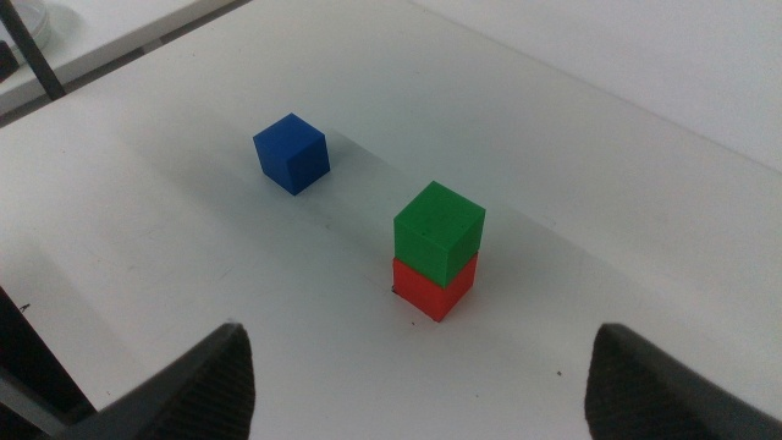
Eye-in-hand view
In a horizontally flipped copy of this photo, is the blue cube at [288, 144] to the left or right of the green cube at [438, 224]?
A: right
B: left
A
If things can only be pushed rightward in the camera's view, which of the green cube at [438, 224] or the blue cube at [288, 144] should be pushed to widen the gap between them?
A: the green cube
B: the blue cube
A
